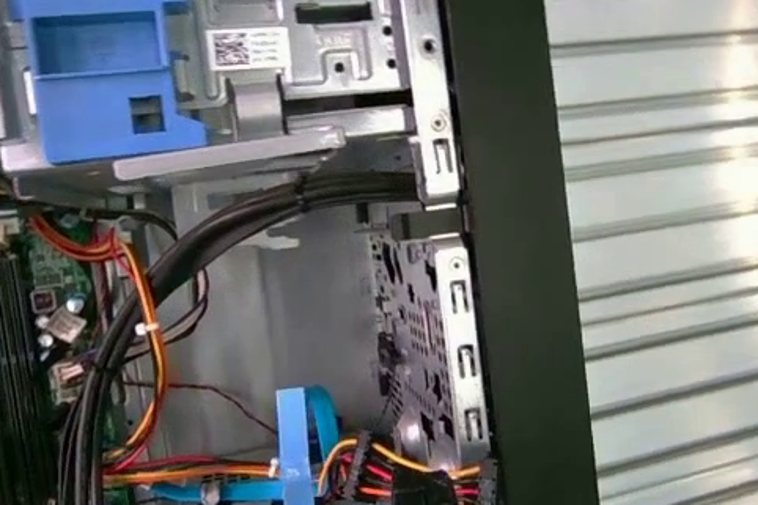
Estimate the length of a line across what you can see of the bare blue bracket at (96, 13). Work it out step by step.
Actual size ≈ 4.5 cm
Endpoints: (24, 24), (184, 1)
Size in the image = √((184 − 24)² + (24 − 1)²) = 162 px
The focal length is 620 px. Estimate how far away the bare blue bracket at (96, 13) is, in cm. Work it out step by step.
Depth = focal length × actual size ÷ size in the image = 620 × 4.5 ÷ 162 = 17.2 cm
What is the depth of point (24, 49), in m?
0.182
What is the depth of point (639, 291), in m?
0.417
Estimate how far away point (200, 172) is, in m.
0.186
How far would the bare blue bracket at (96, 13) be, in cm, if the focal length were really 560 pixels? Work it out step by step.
Depth = focal length × actual size ÷ size in the image = 560 × 4.5 ÷ 162 = 15.6 cm
